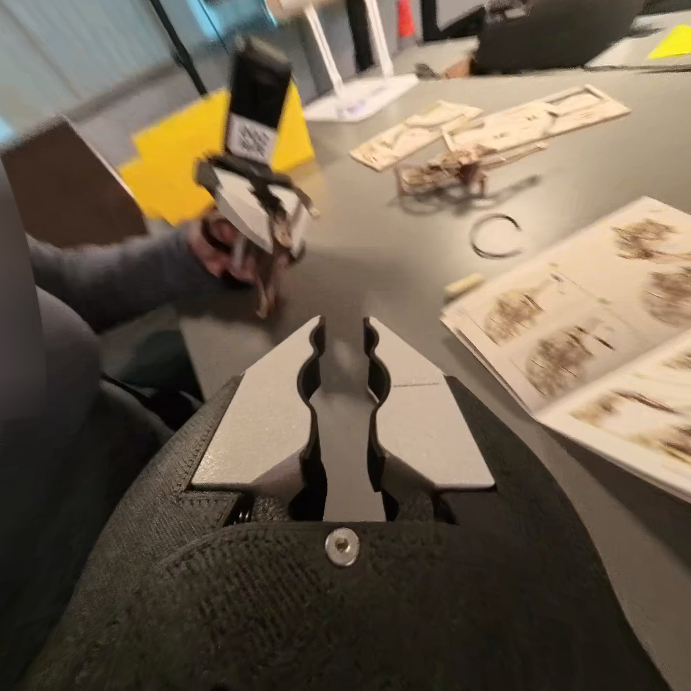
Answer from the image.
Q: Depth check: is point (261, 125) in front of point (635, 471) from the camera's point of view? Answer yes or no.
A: No.
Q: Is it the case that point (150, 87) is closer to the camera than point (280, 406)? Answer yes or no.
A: No.
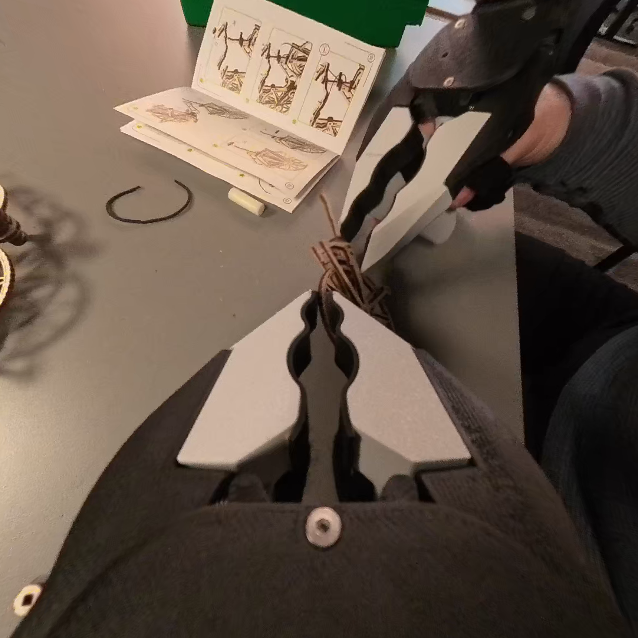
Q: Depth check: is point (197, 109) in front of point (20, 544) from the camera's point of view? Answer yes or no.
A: No.
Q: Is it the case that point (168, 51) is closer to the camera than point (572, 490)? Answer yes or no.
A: No.
